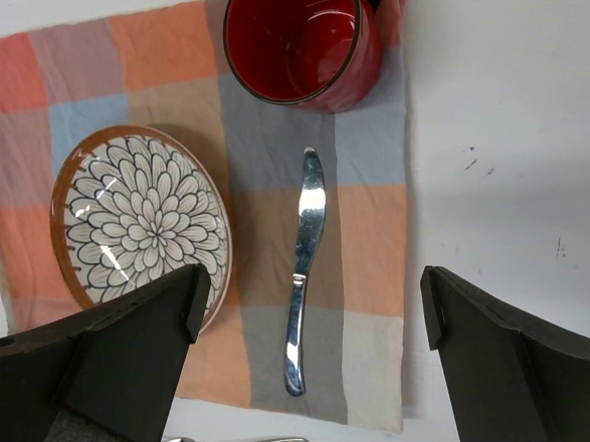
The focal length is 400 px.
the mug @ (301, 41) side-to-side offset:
Left: 0.7 inches
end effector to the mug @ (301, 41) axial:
8.9 inches
